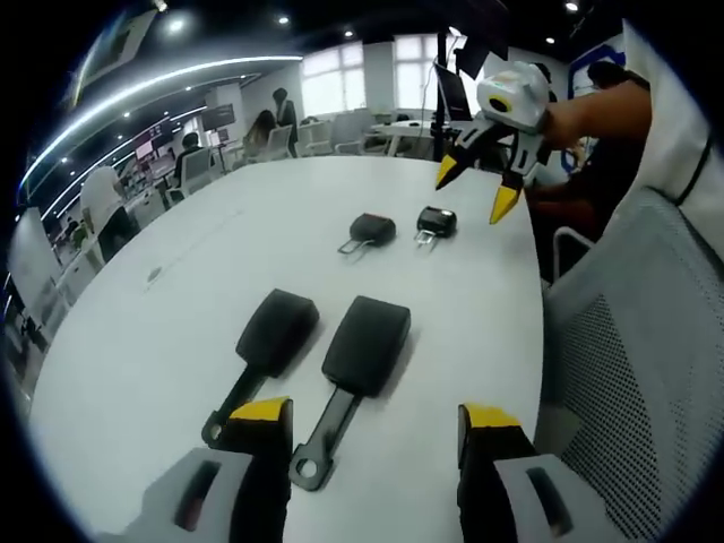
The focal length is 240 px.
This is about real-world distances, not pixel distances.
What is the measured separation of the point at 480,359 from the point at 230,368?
22.9 cm

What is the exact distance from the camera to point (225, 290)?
272mm

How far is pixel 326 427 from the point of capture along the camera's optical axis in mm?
150

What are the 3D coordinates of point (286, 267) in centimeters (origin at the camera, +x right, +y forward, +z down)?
(-11.0, 29.4, -2.7)

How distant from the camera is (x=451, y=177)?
10.44 inches

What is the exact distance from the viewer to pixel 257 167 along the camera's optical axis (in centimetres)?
82.6

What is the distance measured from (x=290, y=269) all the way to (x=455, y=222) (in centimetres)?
24.1

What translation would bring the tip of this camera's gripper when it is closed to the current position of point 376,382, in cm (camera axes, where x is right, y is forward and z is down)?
(-0.1, 4.2, 0.7)

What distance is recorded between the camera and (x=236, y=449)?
5.8 cm

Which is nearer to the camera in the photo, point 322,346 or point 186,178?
point 322,346

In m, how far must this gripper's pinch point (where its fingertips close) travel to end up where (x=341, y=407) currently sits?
0.06

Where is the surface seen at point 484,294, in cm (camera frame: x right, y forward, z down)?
(12.2, 24.2, 0.6)

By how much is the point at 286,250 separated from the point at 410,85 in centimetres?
452.5

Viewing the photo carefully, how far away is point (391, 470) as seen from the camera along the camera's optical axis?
0.13 meters

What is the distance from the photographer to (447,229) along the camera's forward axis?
31.6 cm

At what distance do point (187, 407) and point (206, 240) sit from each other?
346 millimetres

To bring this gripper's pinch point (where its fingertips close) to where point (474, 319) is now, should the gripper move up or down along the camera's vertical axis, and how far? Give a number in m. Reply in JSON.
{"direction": "up", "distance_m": 0.028}

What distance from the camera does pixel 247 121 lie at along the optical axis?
12.243 feet

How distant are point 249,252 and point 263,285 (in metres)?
0.10

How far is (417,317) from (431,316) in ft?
0.04

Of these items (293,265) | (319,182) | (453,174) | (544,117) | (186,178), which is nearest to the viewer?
(544,117)

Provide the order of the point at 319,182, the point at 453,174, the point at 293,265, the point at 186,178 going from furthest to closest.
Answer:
the point at 186,178 > the point at 319,182 > the point at 293,265 > the point at 453,174

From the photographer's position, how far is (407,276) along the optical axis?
0.27 metres

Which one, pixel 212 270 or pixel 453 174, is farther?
pixel 212 270

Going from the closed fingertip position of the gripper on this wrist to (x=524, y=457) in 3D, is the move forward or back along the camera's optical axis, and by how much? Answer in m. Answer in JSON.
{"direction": "back", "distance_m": 0.065}

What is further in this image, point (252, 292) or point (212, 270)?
point (212, 270)

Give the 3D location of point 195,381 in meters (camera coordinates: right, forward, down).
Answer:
(-0.176, 0.177, 0.092)
